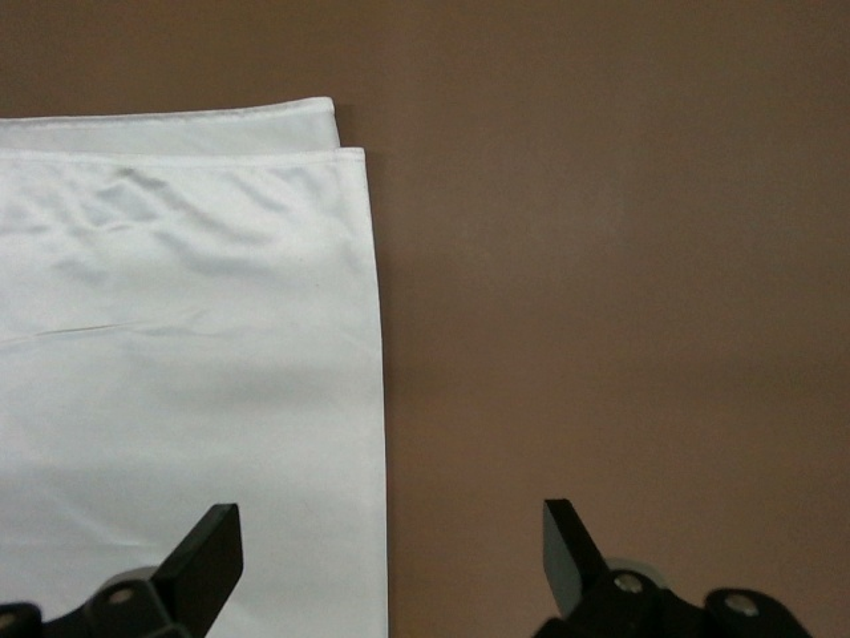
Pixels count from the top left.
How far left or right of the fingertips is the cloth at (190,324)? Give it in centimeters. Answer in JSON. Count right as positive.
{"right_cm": -18.6}
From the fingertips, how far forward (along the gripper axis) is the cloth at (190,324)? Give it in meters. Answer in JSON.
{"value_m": 0.272}
